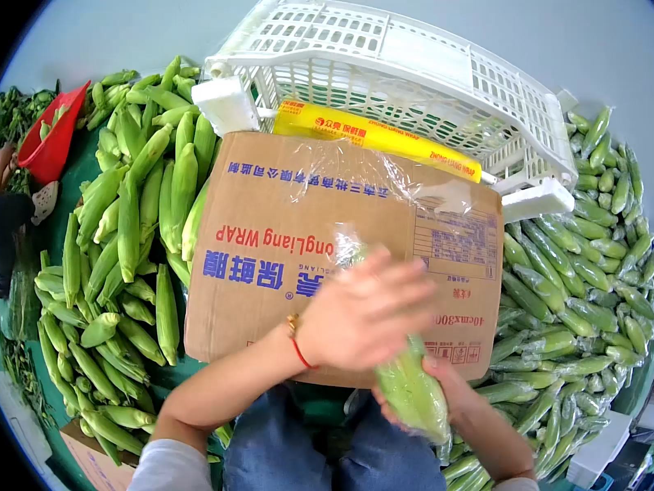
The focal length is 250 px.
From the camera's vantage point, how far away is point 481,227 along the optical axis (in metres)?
0.36

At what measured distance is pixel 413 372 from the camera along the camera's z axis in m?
0.20

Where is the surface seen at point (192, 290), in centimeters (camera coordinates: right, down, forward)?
(-18.5, 6.1, 30.6)

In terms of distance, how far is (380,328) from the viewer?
198 millimetres

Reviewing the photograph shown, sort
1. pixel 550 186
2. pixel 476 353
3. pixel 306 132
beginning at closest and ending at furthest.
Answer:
pixel 550 186 → pixel 476 353 → pixel 306 132

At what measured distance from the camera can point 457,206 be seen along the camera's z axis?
0.36 meters

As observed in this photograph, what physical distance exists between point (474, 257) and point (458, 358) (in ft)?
0.54

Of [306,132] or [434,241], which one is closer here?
[434,241]

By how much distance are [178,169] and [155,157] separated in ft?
0.38

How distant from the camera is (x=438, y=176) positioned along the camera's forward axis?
0.37m

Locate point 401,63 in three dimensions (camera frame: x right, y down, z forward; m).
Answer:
(0.081, -0.213, 0.228)

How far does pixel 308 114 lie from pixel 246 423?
20.11 inches

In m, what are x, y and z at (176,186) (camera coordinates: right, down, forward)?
(-0.341, -0.129, 0.483)

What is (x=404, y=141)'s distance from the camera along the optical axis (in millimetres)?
423

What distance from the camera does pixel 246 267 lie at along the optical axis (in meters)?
0.32

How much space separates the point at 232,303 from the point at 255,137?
240 mm

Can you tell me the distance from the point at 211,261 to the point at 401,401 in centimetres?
27.9

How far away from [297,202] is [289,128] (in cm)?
18.0

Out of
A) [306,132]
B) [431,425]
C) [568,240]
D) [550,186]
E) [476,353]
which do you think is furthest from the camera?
[568,240]

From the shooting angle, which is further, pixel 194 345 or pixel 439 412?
pixel 194 345

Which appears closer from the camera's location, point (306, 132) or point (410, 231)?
point (410, 231)

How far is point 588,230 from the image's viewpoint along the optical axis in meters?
0.48

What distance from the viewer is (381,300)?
205mm
